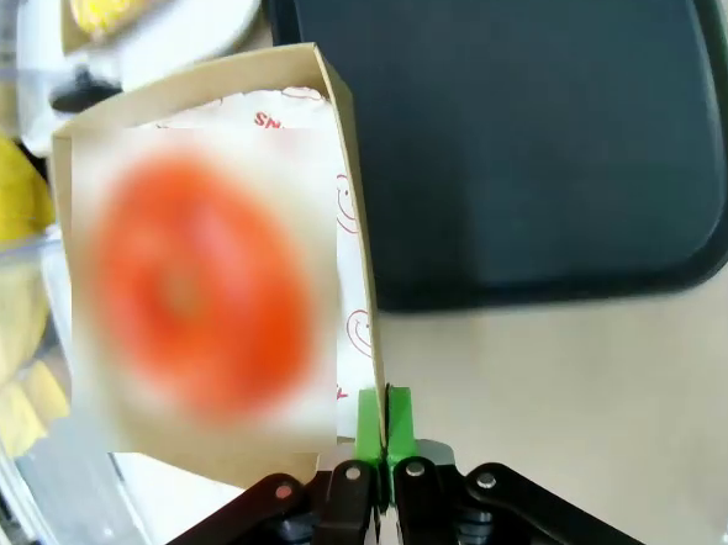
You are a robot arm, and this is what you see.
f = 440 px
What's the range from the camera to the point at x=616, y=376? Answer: approximately 24.1 centimeters
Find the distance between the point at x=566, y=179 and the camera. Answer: approximately 22.6 centimeters
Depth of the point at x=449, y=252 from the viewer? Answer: approximately 25.8 centimeters
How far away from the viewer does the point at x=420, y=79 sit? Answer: approximately 24.0 centimeters
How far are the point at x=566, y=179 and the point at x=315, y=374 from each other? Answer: approximately 17.0 centimeters
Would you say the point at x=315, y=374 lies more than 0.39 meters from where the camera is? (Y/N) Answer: N
